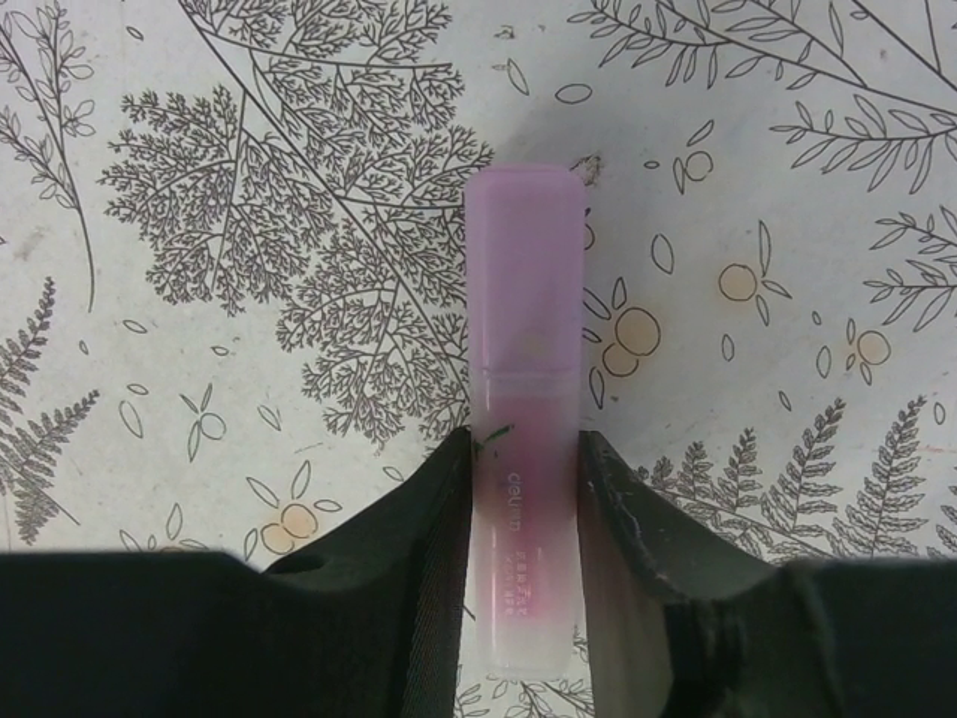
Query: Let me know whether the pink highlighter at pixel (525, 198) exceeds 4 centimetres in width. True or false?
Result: False.
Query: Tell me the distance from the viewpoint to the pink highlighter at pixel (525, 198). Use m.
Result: Roughly 0.122 metres.
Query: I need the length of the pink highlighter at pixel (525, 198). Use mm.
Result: About 114 millimetres.
